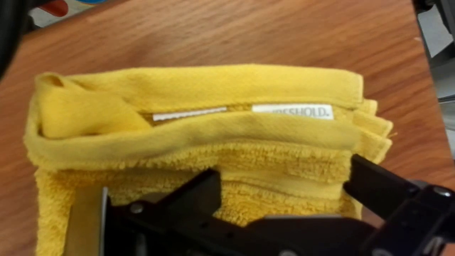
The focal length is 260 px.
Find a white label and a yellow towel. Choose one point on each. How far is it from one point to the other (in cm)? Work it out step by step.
White label: pixel (320, 111), depth ≈ 12.9 cm
Yellow towel: pixel (100, 140), depth ≈ 11.4 cm
Gap across the image ≈ 10.2 cm
Depth gap = 12.9 - 11.4 = 1.5 cm
Total distance = sqrt(gap across the image^2 + depth gap^2) = sqrt(10.2^2 + 1.5^2) = 10.3 cm
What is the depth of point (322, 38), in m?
0.152
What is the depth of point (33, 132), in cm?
11.2
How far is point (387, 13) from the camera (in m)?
0.155
